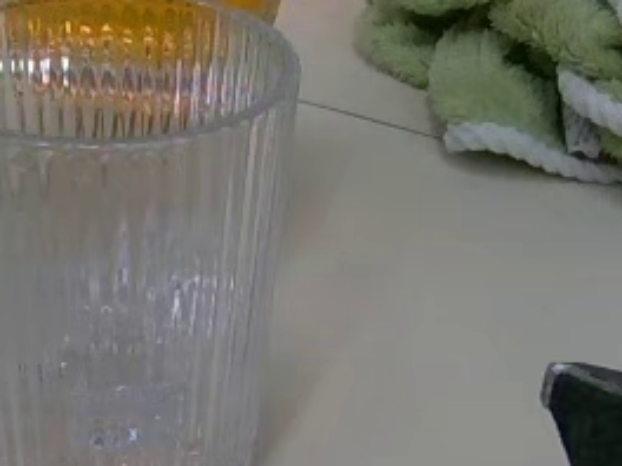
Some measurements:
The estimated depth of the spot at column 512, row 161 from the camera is 34 centimetres.
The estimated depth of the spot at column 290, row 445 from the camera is 21 centimetres.
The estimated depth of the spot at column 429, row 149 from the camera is 34 centimetres.
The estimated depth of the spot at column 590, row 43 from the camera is 31 centimetres.
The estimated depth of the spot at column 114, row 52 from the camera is 18 centimetres.
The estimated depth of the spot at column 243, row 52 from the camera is 18 centimetres.
